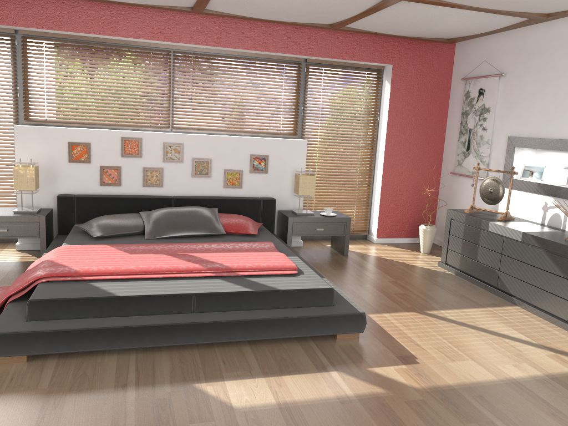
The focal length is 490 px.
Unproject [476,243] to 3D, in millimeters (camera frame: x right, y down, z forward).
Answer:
(1790, 281, 4568)

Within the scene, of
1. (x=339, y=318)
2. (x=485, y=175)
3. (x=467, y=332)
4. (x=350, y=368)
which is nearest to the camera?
(x=350, y=368)

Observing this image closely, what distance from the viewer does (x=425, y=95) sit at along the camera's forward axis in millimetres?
5815

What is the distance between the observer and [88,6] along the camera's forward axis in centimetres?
467

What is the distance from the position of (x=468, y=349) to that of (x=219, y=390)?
1.66m

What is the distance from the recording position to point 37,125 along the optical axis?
16.2 feet

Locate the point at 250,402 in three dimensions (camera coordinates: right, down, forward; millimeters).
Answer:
(-165, 932, 2421)

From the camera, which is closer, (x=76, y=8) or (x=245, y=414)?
(x=245, y=414)

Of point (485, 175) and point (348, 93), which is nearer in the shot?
point (485, 175)

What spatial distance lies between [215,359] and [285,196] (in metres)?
2.86

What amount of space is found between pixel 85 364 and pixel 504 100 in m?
4.52

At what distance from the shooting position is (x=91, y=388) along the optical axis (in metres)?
2.46

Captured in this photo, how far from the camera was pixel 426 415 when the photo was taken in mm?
2395

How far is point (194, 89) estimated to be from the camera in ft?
17.4

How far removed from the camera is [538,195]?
4.58m

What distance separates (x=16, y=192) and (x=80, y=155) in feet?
2.23

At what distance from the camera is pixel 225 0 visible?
4154mm

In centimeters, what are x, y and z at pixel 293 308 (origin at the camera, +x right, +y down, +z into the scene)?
(6, 62, 320)

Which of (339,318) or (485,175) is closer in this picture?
(339,318)

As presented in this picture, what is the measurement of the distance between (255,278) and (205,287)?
39cm

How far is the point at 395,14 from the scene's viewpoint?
4.28 metres

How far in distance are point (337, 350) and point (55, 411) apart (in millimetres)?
1590

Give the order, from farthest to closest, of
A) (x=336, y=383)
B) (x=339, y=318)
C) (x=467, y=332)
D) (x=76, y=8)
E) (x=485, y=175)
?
(x=485, y=175) > (x=76, y=8) > (x=467, y=332) > (x=339, y=318) > (x=336, y=383)
